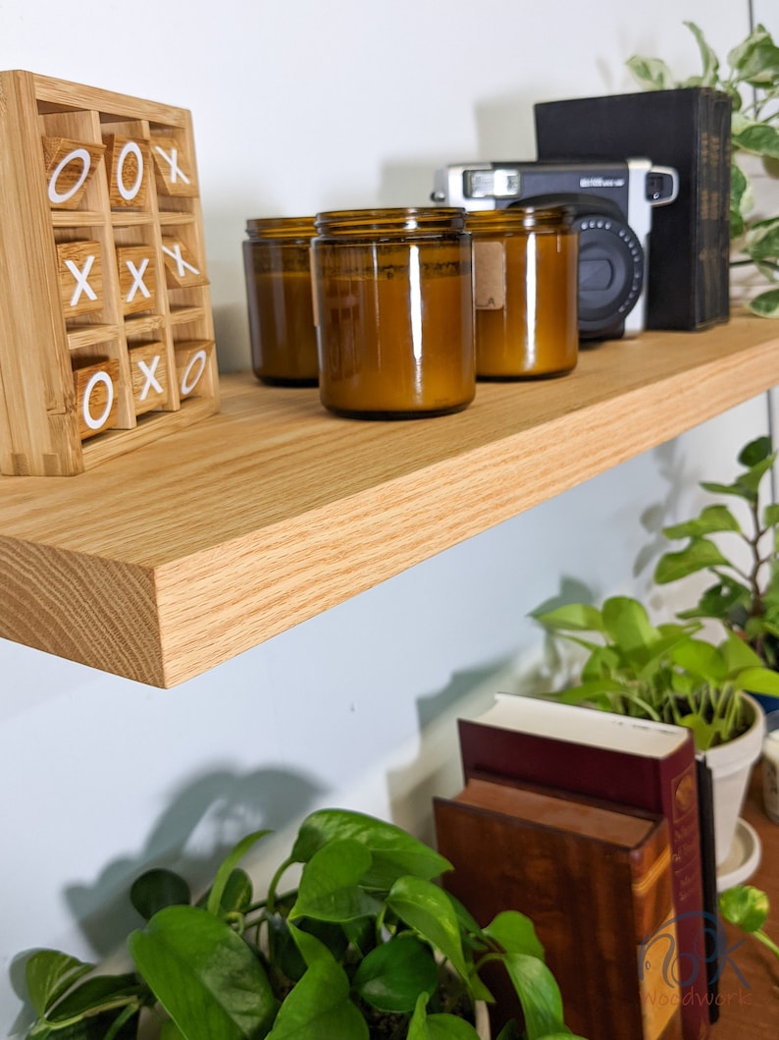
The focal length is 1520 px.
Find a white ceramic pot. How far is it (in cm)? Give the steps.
Position in the image: (733, 777)
Endpoints: (717, 864), (753, 698)
Size in the image = sqrt((753 - 717)**2 + (864 - 698)**2) = 170 px
Actual size ~ 13.3 cm
Depth = focal length * actual size / size in the image = 1520 * 13.3 / 170 = 118.9 cm
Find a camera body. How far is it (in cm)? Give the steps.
Position in the image: (595, 221)
Endpoints: (450, 164), (647, 266)
Size in the image = sqrt((647 - 450)**2 + (266 - 164)**2) = 222 px
Actual size ~ 14.2 cm
Depth = focal length * actual size / size in the image = 1520 * 14.2 / 222 = 97.2 cm
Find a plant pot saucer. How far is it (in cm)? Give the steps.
Position in the image: (740, 857)
Endpoints: (723, 892), (753, 827)
Size in the image = sqrt((753 - 723)**2 + (892 - 827)**2) = 72 px
Actual size ~ 5.6 cm
Depth = focal length * actual size / size in the image = 1520 * 5.6 / 72 = 118.2 cm
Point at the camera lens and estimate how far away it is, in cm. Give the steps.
Position in the image: (606, 274)
Endpoints: (603, 336), (608, 215)
Size in the image = sqrt((608 - 603)**2 + (336 - 215)**2) = 121 px
Actual size ~ 7.8 cm
Depth = focal length * actual size / size in the image = 1520 * 7.8 / 121 = 98.0 cm
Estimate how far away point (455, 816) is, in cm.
102.1
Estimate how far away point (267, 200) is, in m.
0.99
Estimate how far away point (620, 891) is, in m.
0.96
